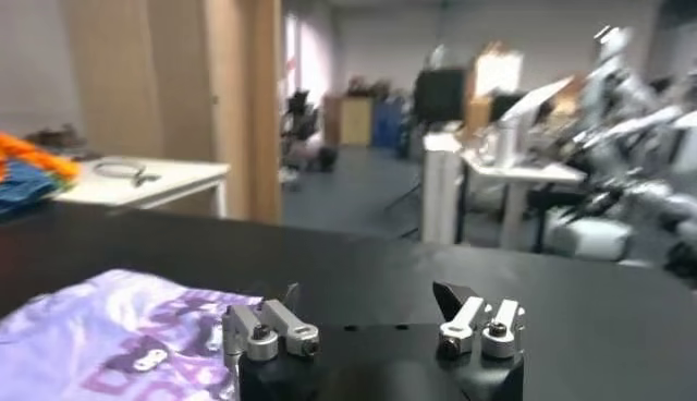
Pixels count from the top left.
The camera depth at the point at 151,129 is 2.29m.
From the viewpoint of this photo, the point at 28,125 is 3.03m away.
distance from the point at 590,126 to the point at 28,125 is roughly 4.42m
Depth comparison of the point at 351,163 and the point at 576,275: the farther is the point at 351,163.
